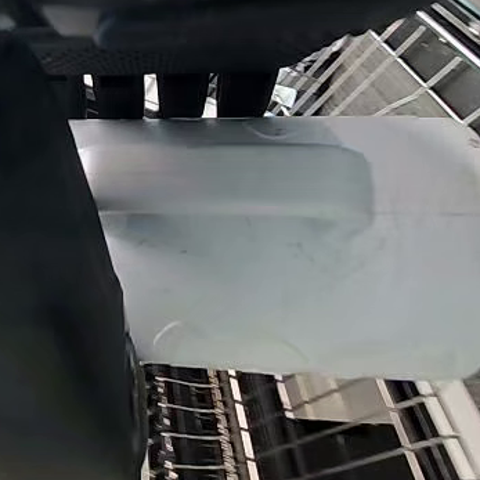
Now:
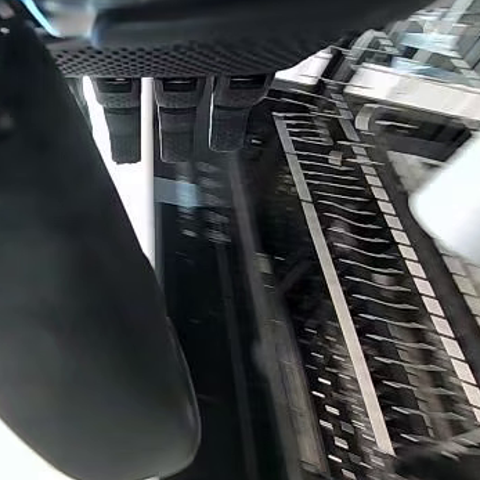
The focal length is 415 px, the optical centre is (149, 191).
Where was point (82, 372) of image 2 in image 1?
moved
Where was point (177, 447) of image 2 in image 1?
on the gripper
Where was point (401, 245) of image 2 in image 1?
hidden
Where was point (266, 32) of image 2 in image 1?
on the gripper
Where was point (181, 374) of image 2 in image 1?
on the gripper
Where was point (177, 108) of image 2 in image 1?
moved
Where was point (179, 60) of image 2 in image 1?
on the gripper
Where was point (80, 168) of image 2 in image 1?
on the gripper
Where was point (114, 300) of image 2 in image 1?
on the gripper
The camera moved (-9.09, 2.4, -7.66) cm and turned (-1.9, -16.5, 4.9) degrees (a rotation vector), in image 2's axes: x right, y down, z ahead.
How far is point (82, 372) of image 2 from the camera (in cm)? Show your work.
Same point in image 1: it moved, so can't triangulate
Depth ≈ 6.2 cm
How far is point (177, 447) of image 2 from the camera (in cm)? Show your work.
Same point in image 1: it moves with the camera, so can't triangulate
Depth ≈ 7.5 cm
